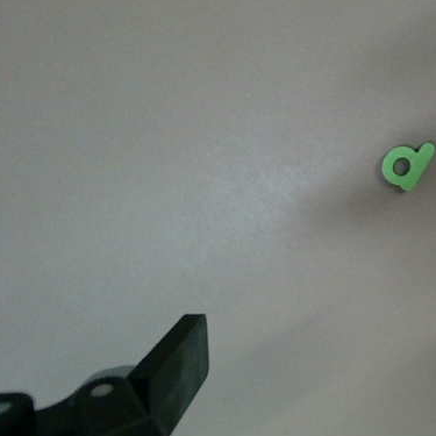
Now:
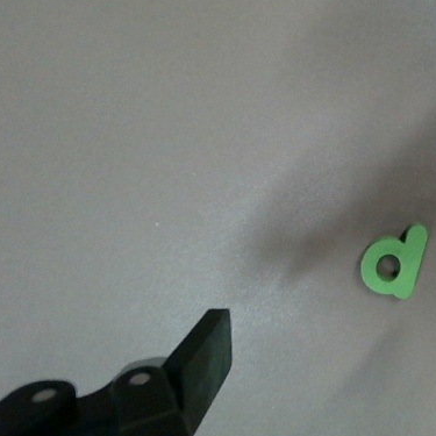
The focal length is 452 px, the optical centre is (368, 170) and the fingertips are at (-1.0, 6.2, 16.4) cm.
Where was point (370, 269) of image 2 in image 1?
[389, 165]
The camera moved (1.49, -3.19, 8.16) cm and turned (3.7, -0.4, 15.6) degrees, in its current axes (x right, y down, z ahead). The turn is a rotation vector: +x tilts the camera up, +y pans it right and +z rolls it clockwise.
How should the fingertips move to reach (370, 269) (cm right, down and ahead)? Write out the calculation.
In image 1: (389, 165)
Lens distortion: small
With the camera's turn undone = (389, 165) rotated by (-3.7, 0.4, -15.6) degrees = (394, 188)
Disparity in y = 188 - 269 = -81 px
Pixels from centre = 188 - 170 = 18 px
Depth = (focal length · move down - pixels from centre · move ahead) / disparity = (452 · (-3.19) - 18 · 8.16) / (-81) = (-1441.88 - 146.88) / (-81) = -1588.76 / (-81) = 19.6 cm
Right of the camera = (x - centre x) · depth / focal length = (370 - 368) · 19.6 / 452 = 0.1 cm
Down from the camera = (y - centre y) · depth / focal length = (269 - 170) · 19.6 / 452 = 4.3 cm
Offset = (right, down, depth) - fingertips = (0.1, 4.3, 19.6) - (-1.0, 6.2, 16.4) = (1.1, -1.9, 3.2) cm
If I closed now, would that point be between the fingertips? no
